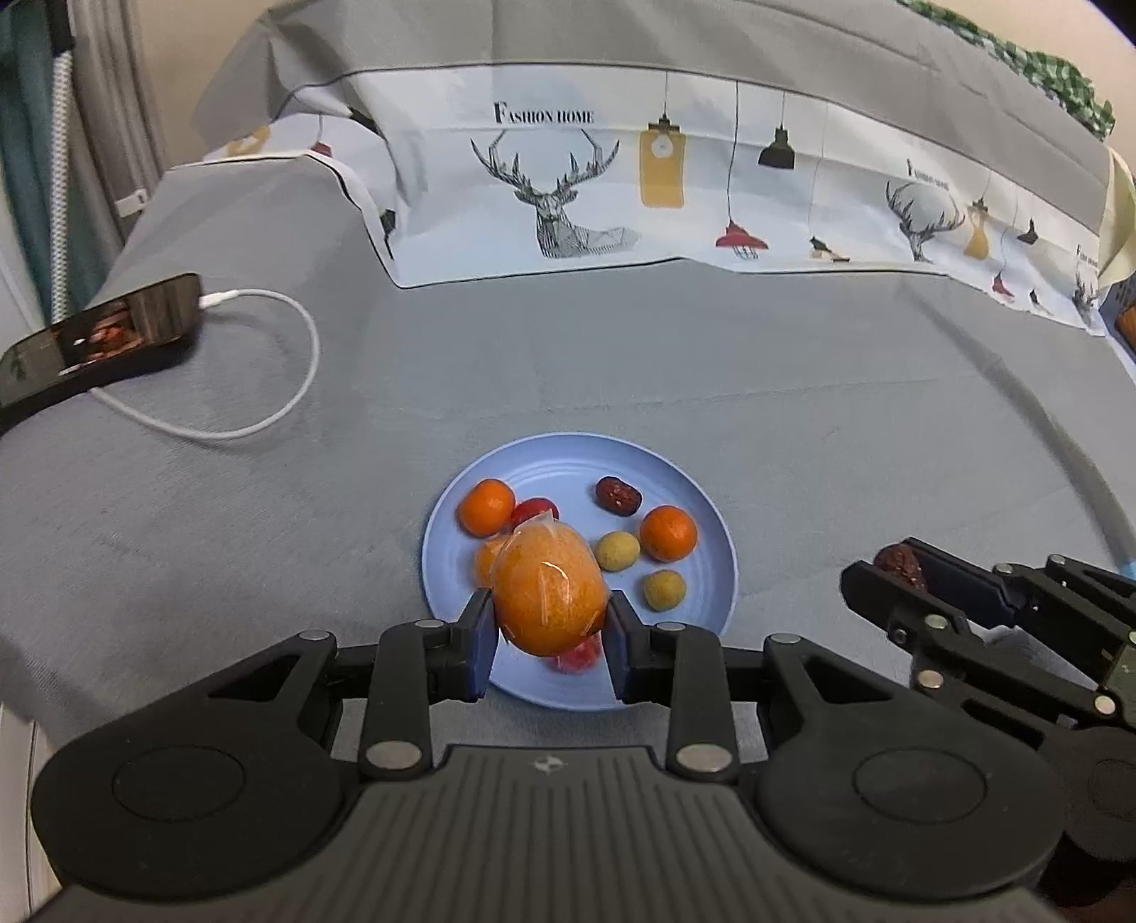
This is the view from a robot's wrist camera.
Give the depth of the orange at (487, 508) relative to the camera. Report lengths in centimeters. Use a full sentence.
From the lens, the orange at (487, 508) is about 32.8 centimeters away.
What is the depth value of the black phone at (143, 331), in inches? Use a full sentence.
The depth of the black phone at (143, 331) is 8.4 inches.
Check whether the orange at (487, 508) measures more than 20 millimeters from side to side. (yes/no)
yes
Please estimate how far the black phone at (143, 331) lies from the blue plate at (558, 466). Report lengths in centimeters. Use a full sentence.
The 3D distance between the black phone at (143, 331) and the blue plate at (558, 466) comes to 28.7 centimeters.
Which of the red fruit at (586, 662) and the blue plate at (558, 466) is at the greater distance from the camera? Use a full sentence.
For the red fruit at (586, 662) versus the blue plate at (558, 466), the deeper object is the blue plate.
